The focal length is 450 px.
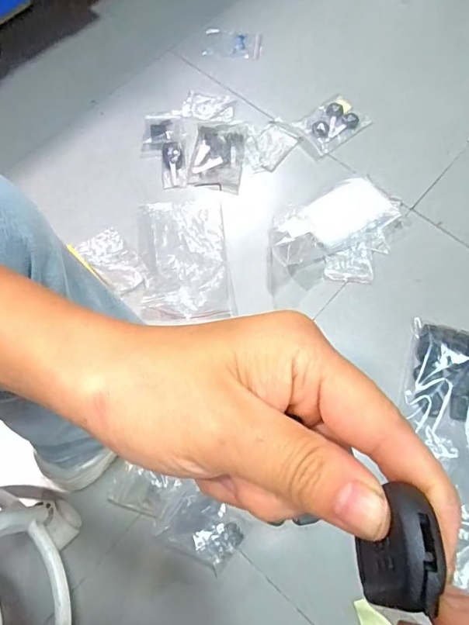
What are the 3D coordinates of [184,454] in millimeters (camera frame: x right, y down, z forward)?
(-14, 40, 125)

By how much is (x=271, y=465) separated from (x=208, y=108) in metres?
0.86

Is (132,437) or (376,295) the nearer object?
(132,437)

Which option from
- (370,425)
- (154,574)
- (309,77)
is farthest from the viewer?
(309,77)

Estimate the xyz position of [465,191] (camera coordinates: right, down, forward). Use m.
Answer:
(0.410, -0.214, 0.791)

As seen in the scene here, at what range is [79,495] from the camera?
1.973ft

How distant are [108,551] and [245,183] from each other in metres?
0.61

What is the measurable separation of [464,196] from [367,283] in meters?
0.25

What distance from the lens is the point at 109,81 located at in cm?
91.8

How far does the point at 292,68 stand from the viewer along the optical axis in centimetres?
92.1

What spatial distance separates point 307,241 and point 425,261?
0.21 m

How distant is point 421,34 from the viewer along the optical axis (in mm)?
981

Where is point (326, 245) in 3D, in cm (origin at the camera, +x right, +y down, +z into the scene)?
(15.2, -11.1, 73.4)

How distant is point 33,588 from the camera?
563 millimetres

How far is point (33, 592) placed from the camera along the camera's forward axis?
0.56 meters

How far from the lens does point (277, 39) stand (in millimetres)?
950

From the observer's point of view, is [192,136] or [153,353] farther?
[192,136]

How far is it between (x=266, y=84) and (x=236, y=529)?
0.80 m

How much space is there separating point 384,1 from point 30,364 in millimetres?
1195

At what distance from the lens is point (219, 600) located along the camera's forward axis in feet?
1.84

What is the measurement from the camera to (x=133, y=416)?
0.421ft

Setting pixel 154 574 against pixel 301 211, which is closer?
pixel 154 574

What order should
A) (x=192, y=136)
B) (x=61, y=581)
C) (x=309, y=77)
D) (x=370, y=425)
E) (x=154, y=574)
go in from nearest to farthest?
(x=370, y=425), (x=61, y=581), (x=154, y=574), (x=192, y=136), (x=309, y=77)
